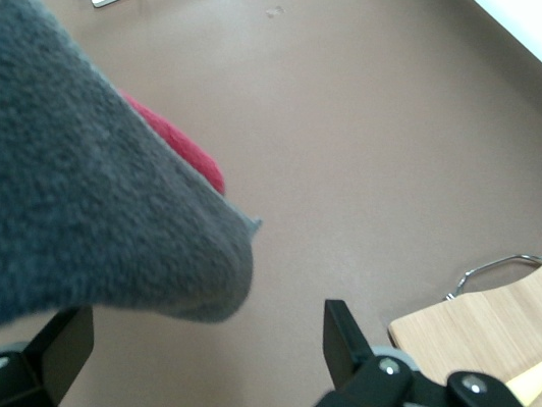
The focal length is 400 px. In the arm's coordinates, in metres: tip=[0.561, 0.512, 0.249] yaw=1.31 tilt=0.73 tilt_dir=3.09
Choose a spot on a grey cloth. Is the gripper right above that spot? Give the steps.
Grey cloth: pixel (50, 203)
Where the gripper would land: (211, 307)
Error right in the picture: about -0.015 m
Error up in the picture: about 0.000 m
Picture right, in the arm's axes = (cos(yaw), sin(yaw)) = (cos(1.31), sin(1.31)) = (0.258, 0.966)
Picture up, in the arm's axes = (-sin(yaw), cos(yaw)) = (-0.966, 0.258)
Move = error right * picture right + error up * picture up = -0.015 * (0.258, 0.966) + 0.000 * (-0.966, 0.258) = (-0.004, -0.014) m
New position = tip + move = (0.561, 0.512) + (-0.004, -0.014) = (0.557, 0.498) m
Distance to move = sqrt((-0.004)^2 + (-0.014)^2) = 0.015 m
Lined up (within 0.02 m)? 0.015 < 0.02, so yes
